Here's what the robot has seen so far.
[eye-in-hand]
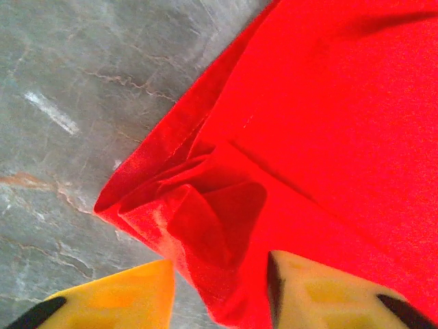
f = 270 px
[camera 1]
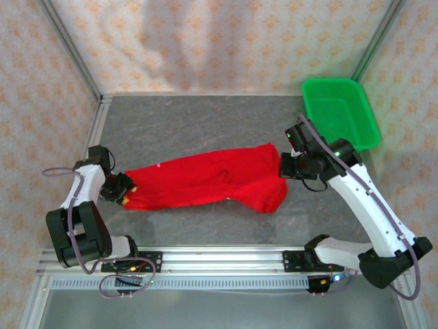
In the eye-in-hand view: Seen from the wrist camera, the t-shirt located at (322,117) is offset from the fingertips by 4.7 centimeters right.
